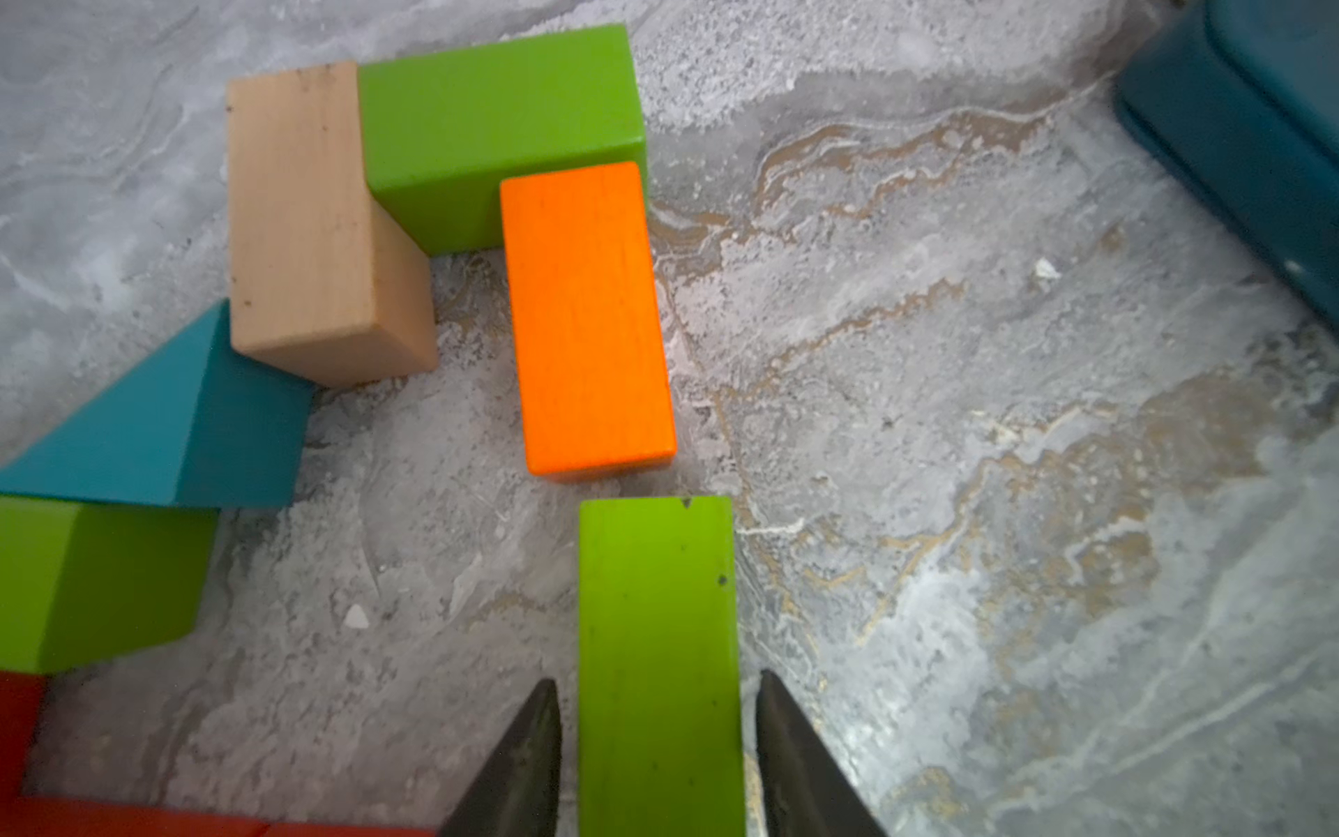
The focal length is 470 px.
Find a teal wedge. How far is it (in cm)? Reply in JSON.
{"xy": [166, 427], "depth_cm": 9.0}
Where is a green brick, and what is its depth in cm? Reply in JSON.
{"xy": [656, 637], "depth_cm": 8.7}
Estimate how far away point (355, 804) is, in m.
0.11
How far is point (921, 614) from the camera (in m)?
0.12
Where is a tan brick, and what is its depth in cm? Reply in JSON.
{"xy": [304, 217], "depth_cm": 9.6}
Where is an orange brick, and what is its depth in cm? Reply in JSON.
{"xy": [586, 319], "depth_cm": 9.4}
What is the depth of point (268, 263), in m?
0.09
